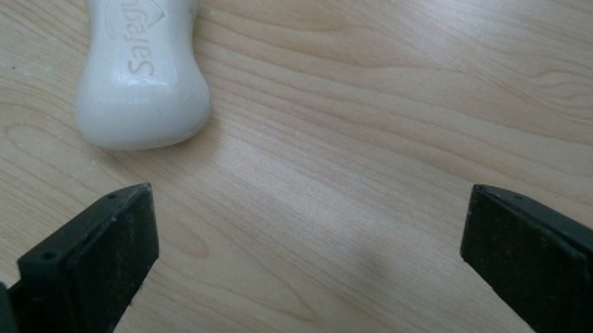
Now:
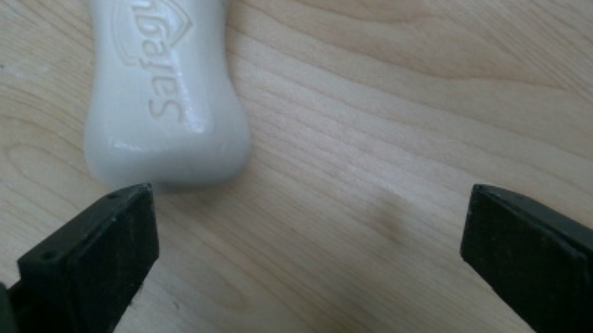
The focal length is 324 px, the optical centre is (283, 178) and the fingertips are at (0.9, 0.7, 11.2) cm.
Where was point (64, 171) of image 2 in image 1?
[54, 144]
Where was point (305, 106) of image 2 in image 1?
[259, 89]
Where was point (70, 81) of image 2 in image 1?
[68, 77]
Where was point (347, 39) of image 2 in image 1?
[289, 43]
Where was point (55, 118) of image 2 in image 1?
[52, 103]
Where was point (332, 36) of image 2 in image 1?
[278, 41]
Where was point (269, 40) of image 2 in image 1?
[229, 45]
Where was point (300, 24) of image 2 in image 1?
[253, 34]
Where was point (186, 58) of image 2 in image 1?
[159, 34]
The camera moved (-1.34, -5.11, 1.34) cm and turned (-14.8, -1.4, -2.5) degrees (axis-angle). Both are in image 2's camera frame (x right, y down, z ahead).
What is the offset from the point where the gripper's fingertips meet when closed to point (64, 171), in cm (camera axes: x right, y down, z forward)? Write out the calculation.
In image 1: (54, 144)
Lens distortion: small
Without the rotation = (54, 144) rotated by (14.8, 1.4, 2.5) degrees = (54, 46)
Disparity in y = 46 - 171 = -125 px
Pixels from centre = 46 - 178 = -132 px
Depth = (focal length * move down - pixels from centre * move ahead) / disparity = (324 * (-5.11) - (-132) * 1.34) / (-125) = (-1655.64 - (-176.88)) / (-125) = -1478.76 / (-125) = 11.8 cm
Right of the camera = (x - centre x) * depth / focal length = (64 - 283) * 11.8 / 324 = -8.0 cm
Down from the camera = (y - centre y) * depth / focal length = (171 - 178) * 11.8 / 324 = -0.3 cm
Offset = (right, down, depth) - fingertips = (-8.0, -0.3, 11.8) - (0.9, 0.7, 11.2) = (-8.9, -1.0, 0.6) cm
If I closed now, would that point be between the fingertips? no
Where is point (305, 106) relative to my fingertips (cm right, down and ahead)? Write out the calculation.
In image 1: (259, 89)
Lens distortion: small
Without the rotation = (259, 89) rotated by (14.8, 1.4, 2.5) degrees = (271, -11)
Disparity in y = -11 - 106 = -117 px
Pixels from centre = -11 - 178 = -189 px
Depth = (focal length * move down - pixels from centre * move ahead) / disparity = (324 * (-5.11) - (-189) * 1.34) / (-117) = (-1655.64 - (-253.26)) / (-117) = -1402.38 / (-117) = 12.0 cm
Right of the camera = (x - centre x) * depth / focal length = (305 - 283) * 12.0 / 324 = 0.8 cm
Down from the camera = (y - centre y) * depth / focal length = (106 - 178) * 12.0 / 324 = -2.7 cm
Offset = (right, down, depth) - fingertips = (0.8, -2.7, 12.0) - (0.9, 0.7, 11.2) = (-0.1, -3.4, 0.8) cm
If I closed now, would that point be between the fingertips? no
